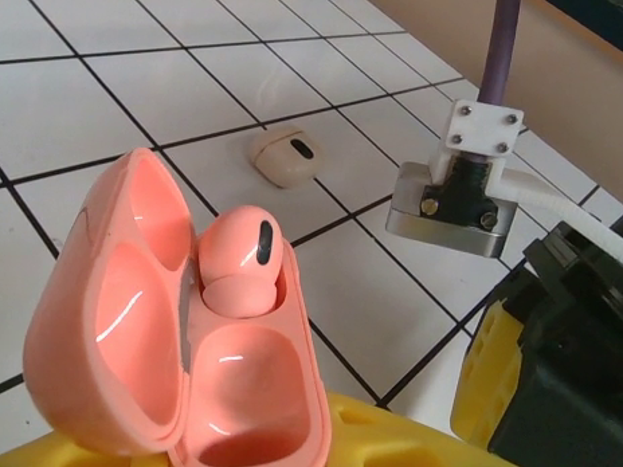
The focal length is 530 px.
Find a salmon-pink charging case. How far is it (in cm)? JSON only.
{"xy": [241, 423], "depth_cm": 7.3}
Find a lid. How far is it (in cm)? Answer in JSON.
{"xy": [104, 369], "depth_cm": 5.6}
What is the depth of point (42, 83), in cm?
33.9
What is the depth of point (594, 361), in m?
0.165
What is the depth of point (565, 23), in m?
0.635
